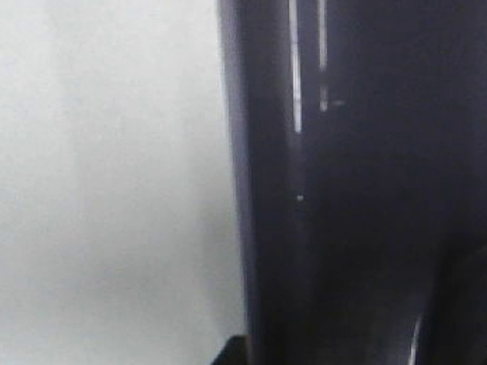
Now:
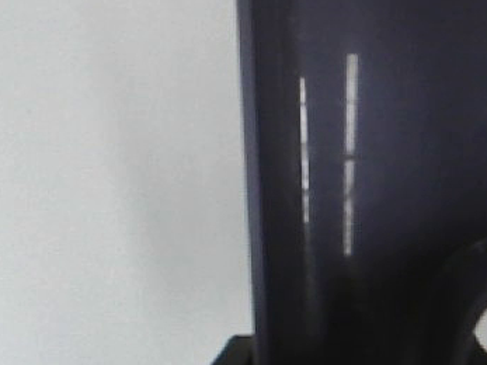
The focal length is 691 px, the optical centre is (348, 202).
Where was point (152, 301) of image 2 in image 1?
[62, 256]
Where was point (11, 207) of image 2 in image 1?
out of view
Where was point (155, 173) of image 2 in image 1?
[60, 55]
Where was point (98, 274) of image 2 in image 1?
out of view
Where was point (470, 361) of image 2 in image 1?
on the gripper
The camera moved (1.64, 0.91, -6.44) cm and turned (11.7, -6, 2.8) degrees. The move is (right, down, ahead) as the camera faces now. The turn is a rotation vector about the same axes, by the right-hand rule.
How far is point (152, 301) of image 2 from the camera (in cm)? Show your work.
Same point in image 1: (62, 256)
Lens distortion: small
Corrected for the turn = (62, 256) rotated by (-11.7, 6, -2.8) degrees = (141, 410)
Disparity in y = 410 − 301 = 109 px
Pixels from centre = 410 − 202 = 208 px
Depth = (focal length × move down − pixels from centre × move ahead) / disparity = (691 × 0.91 − 208 × (-6.44)) / 109 = (628.81 − (-1339.52)) / 109 = 1968.33 / 109 = 18.1 cm
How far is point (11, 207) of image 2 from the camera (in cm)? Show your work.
Same point in image 1: out of view, so can't triangulate
Estimated depth ≈ 18.0 cm
